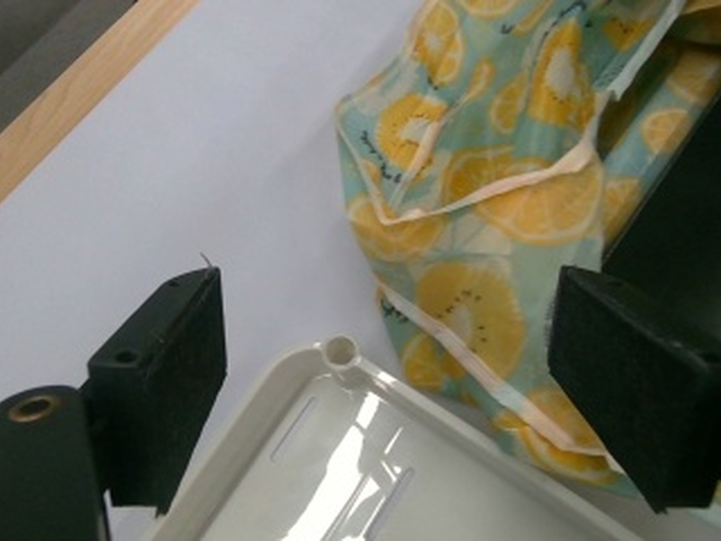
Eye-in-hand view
extra camera distance pixel <266, 30> compared to pixel <372, 519>: 12.7 centimeters
closer: the bag near <490, 192> or the shallow white tray near <332, 451>: The bag
farther from camera (pixel <140, 402> vs pixel <429, 433>): Pixel <429, 433>
depth reading for pixel <465, 109>: 23.5 centimeters
measured depth of pixel <309, 39>: 33.2 centimeters
range to pixel <535, 515>: 20.7 centimeters
distance from the bag near <490, 192> to pixel <465, 109>: 7.0 centimeters
